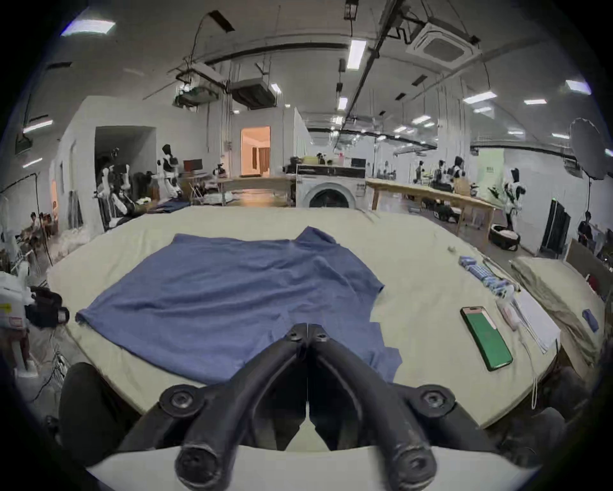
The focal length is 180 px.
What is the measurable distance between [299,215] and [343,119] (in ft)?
27.702

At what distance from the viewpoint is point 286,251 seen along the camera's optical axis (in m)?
0.474

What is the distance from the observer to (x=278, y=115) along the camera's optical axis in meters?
5.122

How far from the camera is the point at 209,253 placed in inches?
18.25

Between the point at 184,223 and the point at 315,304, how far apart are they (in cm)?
80.3

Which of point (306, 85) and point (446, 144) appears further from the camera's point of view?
point (306, 85)

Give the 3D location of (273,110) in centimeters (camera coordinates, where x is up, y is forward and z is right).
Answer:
(461.4, 504.5, -114.4)

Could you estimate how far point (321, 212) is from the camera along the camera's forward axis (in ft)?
3.227

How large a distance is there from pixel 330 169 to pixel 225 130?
572.2 centimetres

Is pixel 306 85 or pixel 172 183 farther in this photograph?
pixel 306 85

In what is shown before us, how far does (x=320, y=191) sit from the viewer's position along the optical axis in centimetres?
147.1

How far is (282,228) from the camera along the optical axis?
2.330 feet

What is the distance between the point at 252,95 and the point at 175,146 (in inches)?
105.22

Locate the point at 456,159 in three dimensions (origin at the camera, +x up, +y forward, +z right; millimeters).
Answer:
(1937, 2836, 3350)

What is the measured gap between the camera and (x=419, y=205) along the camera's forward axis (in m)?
4.684

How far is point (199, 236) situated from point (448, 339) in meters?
0.748

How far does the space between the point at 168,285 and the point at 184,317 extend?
0.390 feet

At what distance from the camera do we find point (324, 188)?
144.7 centimetres

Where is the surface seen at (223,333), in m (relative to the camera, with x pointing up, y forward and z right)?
(-0.137, 0.243, -0.130)

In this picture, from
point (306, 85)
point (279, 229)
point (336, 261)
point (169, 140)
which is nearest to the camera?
point (336, 261)

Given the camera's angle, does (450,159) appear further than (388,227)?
Yes

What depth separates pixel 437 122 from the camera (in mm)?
4331

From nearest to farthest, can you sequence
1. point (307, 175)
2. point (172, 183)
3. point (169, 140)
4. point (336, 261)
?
1. point (336, 261)
2. point (307, 175)
3. point (172, 183)
4. point (169, 140)
